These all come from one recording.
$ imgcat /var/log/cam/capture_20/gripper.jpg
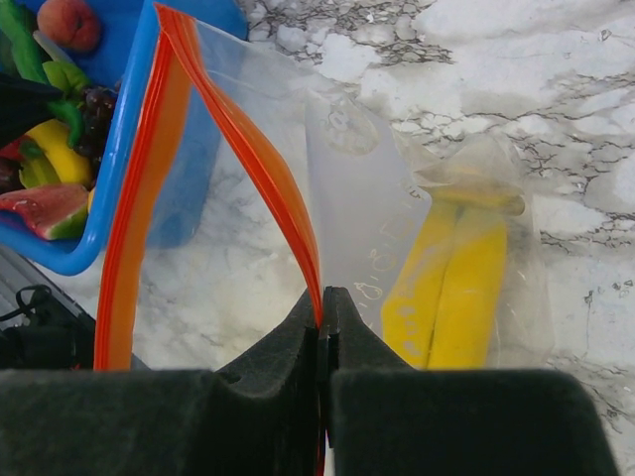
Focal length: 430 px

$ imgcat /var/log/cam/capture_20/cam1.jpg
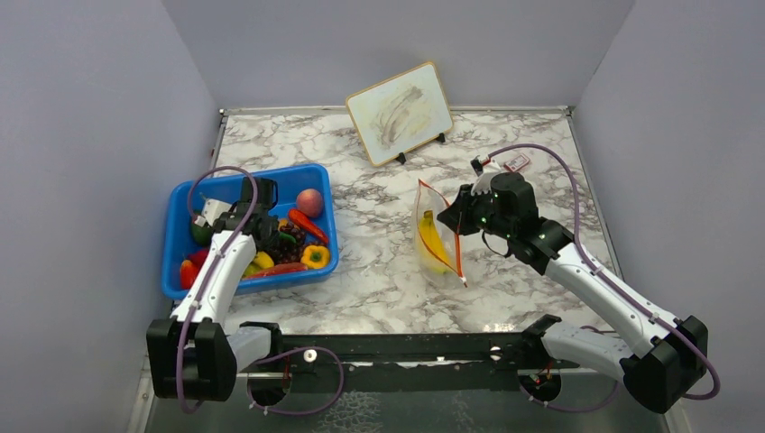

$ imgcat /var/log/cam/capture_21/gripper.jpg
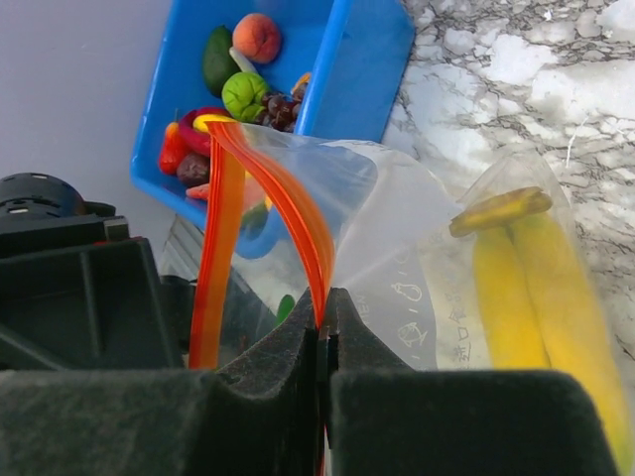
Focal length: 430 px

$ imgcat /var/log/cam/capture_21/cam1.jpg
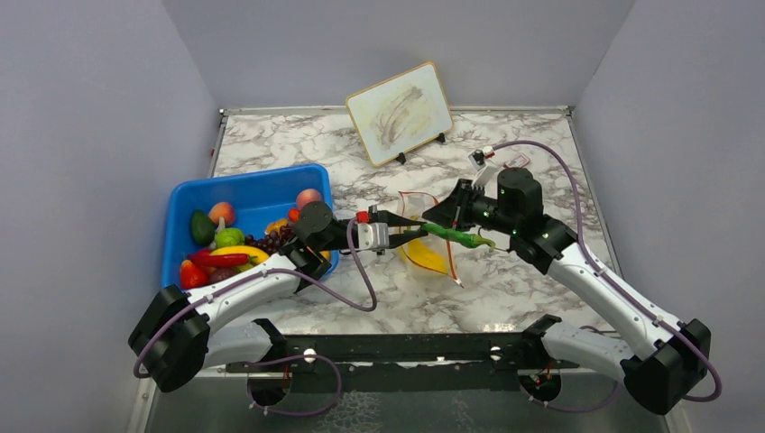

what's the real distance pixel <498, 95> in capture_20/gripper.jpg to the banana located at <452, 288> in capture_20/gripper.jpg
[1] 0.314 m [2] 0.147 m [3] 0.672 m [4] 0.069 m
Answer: [2]
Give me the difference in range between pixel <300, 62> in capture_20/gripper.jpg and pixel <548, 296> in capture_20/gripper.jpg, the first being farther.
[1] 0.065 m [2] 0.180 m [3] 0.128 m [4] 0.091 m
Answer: [3]
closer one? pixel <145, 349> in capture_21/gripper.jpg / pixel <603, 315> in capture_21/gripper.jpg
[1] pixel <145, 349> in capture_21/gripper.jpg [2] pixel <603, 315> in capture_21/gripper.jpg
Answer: [1]
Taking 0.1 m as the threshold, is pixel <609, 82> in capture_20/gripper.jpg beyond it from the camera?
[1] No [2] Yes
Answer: [2]
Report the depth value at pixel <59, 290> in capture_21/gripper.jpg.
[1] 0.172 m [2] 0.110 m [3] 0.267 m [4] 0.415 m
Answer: [1]
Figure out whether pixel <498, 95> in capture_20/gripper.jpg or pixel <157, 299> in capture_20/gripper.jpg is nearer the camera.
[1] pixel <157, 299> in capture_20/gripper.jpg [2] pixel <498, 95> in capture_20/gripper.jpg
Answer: [2]
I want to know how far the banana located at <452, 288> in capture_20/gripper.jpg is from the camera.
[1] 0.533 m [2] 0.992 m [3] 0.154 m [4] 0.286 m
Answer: [4]
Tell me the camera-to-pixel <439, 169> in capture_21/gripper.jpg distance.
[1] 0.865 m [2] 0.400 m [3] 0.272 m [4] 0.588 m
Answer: [2]
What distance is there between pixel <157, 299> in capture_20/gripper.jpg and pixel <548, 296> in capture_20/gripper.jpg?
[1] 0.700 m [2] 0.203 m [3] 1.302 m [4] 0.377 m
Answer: [4]
